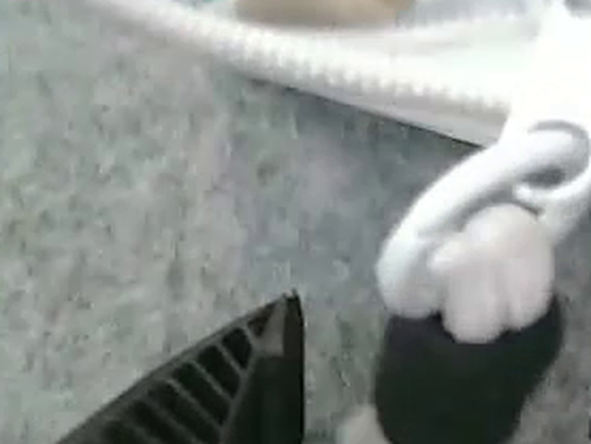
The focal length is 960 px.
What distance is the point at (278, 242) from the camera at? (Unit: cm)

It's 26.7 cm away.

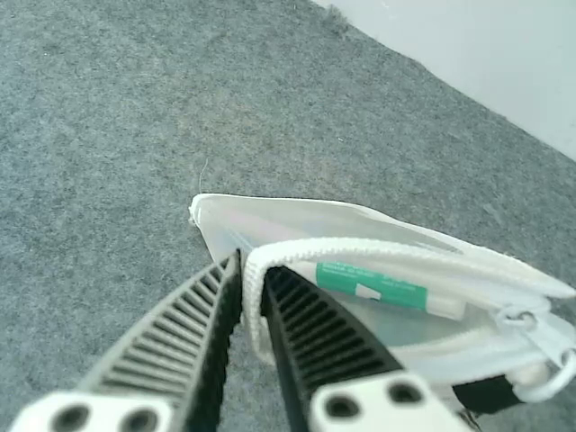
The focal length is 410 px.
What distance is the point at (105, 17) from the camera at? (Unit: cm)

It's 36.4 cm away.

